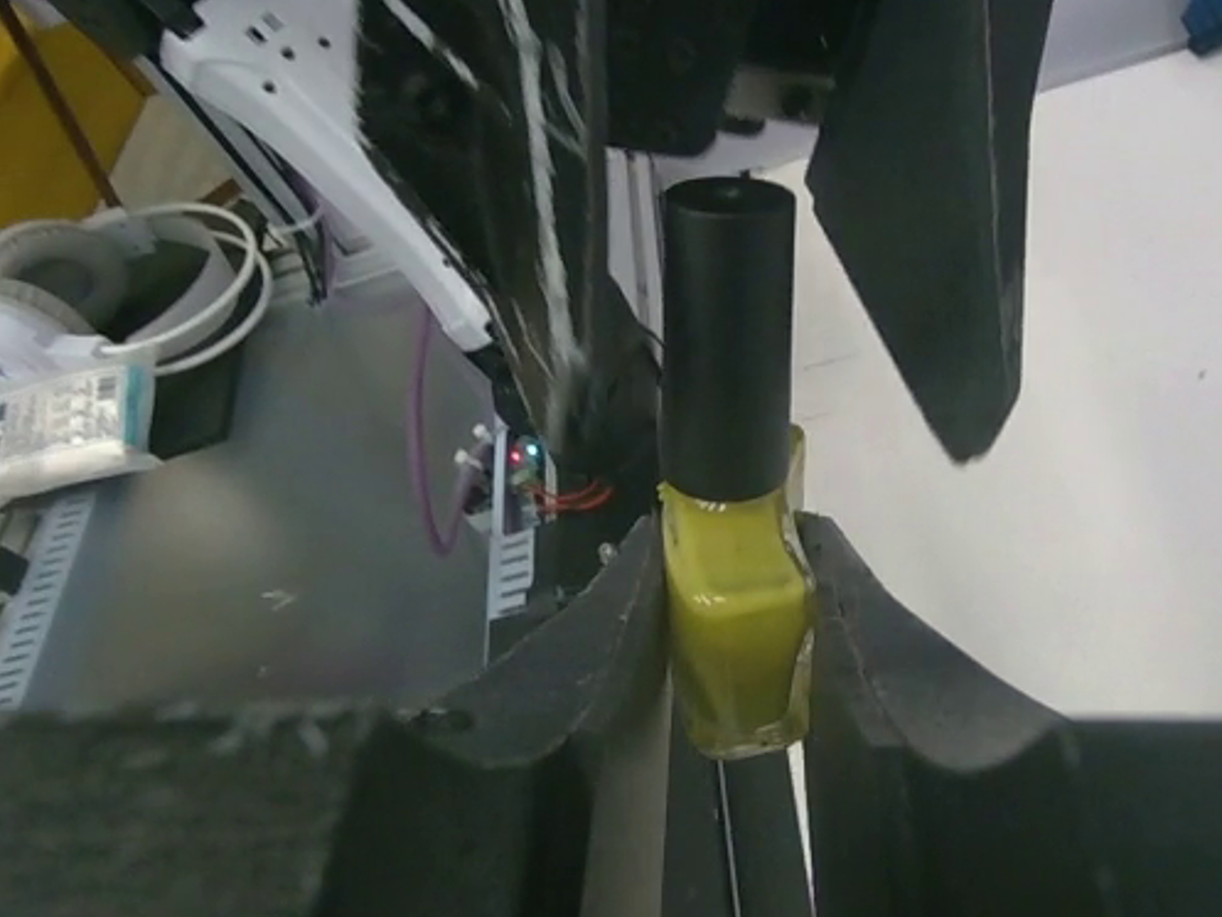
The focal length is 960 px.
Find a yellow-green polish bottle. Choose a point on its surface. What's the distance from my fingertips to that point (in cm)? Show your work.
Where the fingertips would meet: pixel (738, 541), depth ≈ 14.9 cm
Yellow-green polish bottle: pixel (741, 588), depth ≈ 11.2 cm
Ahead = object depth - fingertip depth = 11.2 - 14.9 = -3.7 cm
Right of the fingertips ≈ 0.1 cm
Down from the fingertips ≈ 0.1 cm
Total distance = sqrt(ahead^2 + right^2 + down^2) = sqrt((-3.7)^2 + 0.1^2 + 0.1^2) = 3.7 cm
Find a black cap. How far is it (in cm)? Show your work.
Position in the image: (726, 224)
Edge pixels: (726, 500), (730, 178)
Span in the image = sqrt((730 - 726)^2 + (500 - 178)^2) = 322 px
Actual span ≈ 3.7 cm
Depth = focal length * actual span / span in the image = 960 * 3.7 / 322 = 11.0 cm
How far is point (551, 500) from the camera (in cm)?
60.4
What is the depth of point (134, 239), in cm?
82.0
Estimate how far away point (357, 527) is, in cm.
63.6
